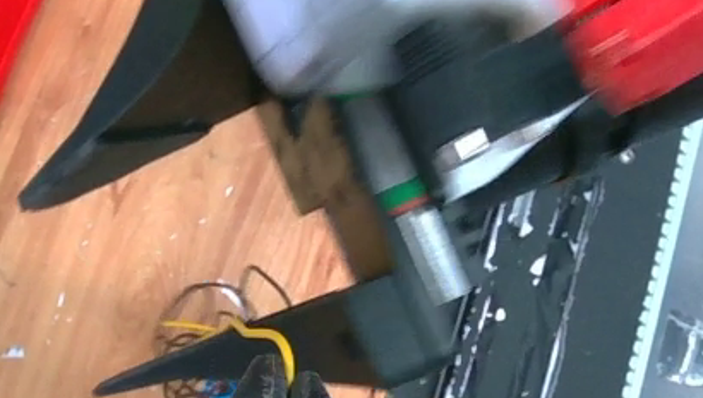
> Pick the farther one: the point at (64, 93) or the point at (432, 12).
the point at (64, 93)
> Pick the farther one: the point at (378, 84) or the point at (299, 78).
the point at (378, 84)
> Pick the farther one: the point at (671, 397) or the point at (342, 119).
the point at (671, 397)
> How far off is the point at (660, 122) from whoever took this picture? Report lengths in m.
around 0.195 metres
